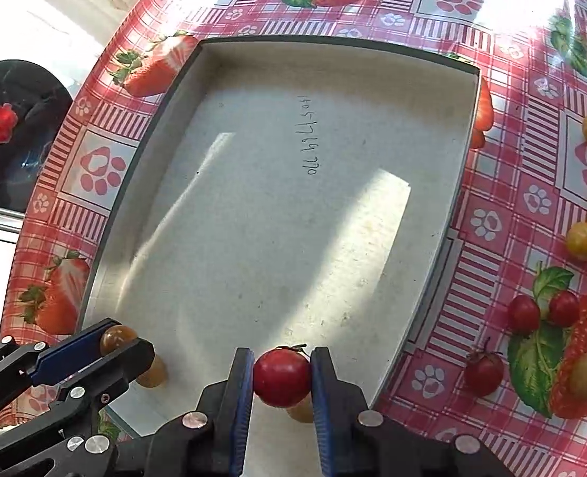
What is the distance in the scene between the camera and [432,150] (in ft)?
0.581

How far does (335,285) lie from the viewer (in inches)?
7.08

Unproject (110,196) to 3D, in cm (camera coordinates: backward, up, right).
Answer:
(-25.9, 4.3, -16.5)

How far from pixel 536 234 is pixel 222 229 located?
0.653 ft

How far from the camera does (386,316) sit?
168mm

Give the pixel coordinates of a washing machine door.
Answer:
(7, 133)

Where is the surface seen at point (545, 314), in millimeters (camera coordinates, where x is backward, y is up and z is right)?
(-140, -38, 145)

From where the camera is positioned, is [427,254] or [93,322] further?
[93,322]

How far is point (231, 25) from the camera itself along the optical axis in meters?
0.269

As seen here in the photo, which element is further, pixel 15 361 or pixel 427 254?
pixel 427 254

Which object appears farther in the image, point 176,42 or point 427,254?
point 176,42

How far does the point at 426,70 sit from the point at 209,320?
0.211m

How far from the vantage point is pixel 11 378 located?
0.103 metres

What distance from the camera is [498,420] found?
13.5 cm

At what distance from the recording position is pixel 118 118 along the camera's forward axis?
0.858ft

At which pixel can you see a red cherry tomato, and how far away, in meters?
[281,376], 0.105 meters

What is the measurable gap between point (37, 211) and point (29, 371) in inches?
6.85

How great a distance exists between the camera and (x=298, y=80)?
21.8 cm

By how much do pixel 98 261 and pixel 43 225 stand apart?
90 millimetres
